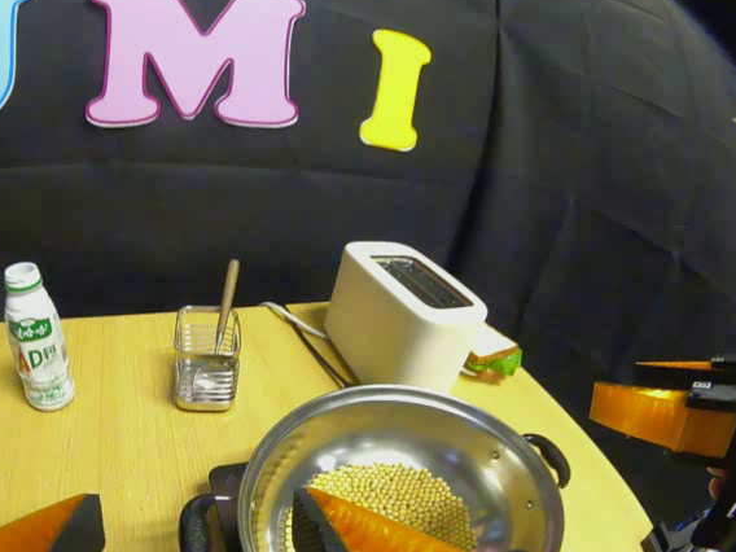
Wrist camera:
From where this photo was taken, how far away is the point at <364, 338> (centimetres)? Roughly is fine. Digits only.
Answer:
57
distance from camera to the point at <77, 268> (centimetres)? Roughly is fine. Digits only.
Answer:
58
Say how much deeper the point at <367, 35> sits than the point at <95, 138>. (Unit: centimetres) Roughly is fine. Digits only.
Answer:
17
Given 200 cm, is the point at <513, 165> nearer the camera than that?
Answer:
Yep.
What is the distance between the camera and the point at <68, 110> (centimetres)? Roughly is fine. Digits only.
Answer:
47
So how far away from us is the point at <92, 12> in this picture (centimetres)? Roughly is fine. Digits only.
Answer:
42
